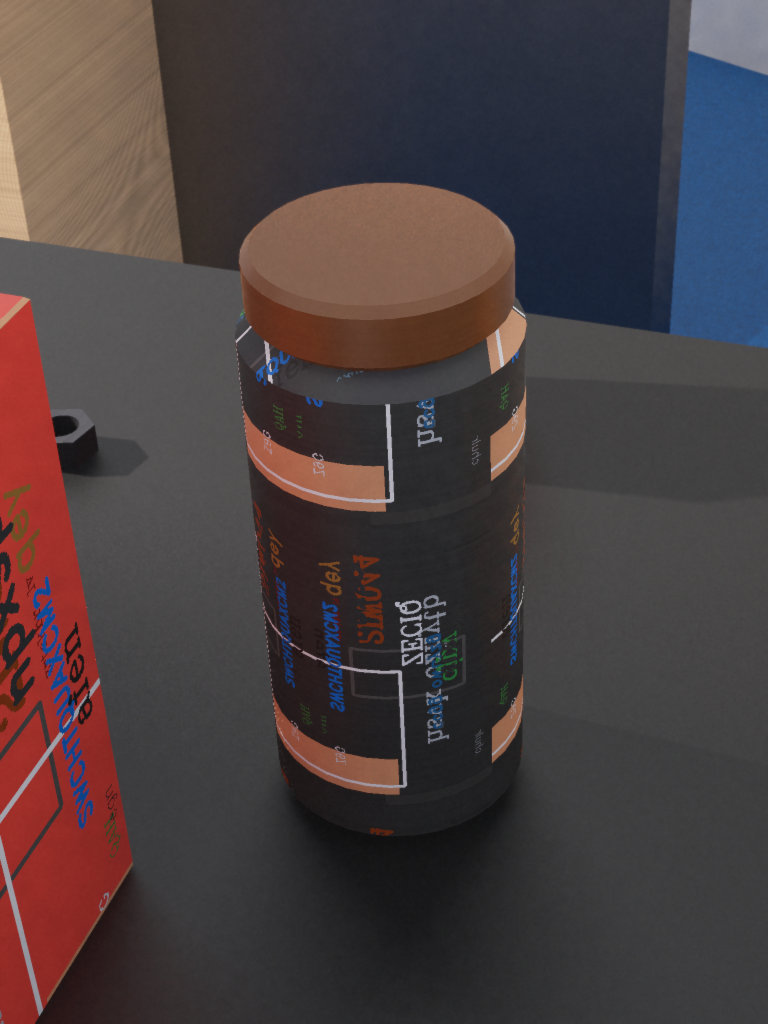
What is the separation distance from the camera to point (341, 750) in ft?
1.345

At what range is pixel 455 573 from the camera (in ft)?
1.245

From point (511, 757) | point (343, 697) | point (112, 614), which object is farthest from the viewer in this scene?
point (112, 614)

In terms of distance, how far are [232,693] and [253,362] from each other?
13.8cm

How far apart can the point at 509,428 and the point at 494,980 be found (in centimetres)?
12.5

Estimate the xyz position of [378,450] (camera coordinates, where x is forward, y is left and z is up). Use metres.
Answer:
(0.356, 0.001, 0.012)

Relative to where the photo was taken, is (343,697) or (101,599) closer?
(343,697)

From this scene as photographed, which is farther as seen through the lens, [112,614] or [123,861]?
[112,614]

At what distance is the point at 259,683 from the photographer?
1.567 ft

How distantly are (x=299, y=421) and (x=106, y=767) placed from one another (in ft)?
0.327

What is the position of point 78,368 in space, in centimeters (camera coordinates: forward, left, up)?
(61.1, 10.6, 5.0)

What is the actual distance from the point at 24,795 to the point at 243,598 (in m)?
0.149

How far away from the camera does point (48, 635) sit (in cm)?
36.4

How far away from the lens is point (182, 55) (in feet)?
6.916

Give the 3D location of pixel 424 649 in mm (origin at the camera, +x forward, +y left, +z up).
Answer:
(389, -9, -30)

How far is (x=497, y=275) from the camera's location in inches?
13.83

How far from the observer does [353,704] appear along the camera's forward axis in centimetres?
39.9

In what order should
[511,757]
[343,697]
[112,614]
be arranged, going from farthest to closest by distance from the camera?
[112,614]
[511,757]
[343,697]

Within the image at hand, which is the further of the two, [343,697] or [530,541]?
[530,541]

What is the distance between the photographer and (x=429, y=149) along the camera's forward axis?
6.782ft

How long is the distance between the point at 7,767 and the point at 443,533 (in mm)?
101

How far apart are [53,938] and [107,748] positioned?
4.3 centimetres

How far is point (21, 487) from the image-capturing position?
1.123ft
